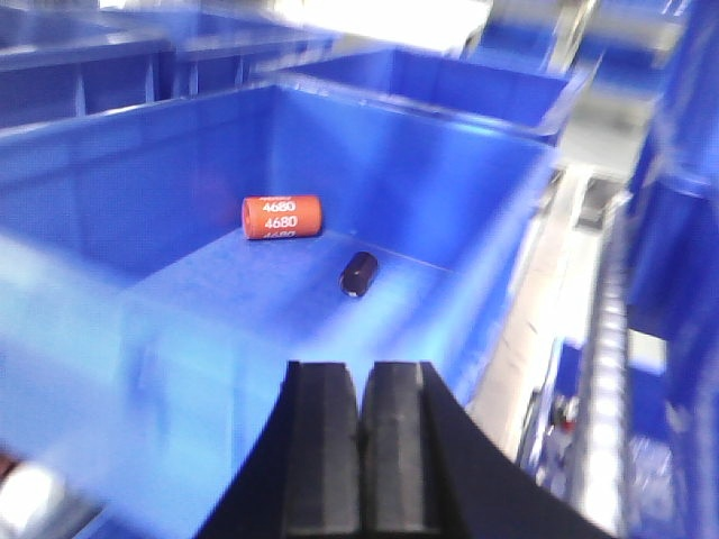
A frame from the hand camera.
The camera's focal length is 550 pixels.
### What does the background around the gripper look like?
It is a blurry, brightly lit area with more blue containers and some metal parts.

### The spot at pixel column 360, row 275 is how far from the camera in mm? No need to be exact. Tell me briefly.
The depth is 532 mm.

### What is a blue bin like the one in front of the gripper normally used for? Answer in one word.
Storage

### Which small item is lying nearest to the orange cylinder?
A small dark cylinder

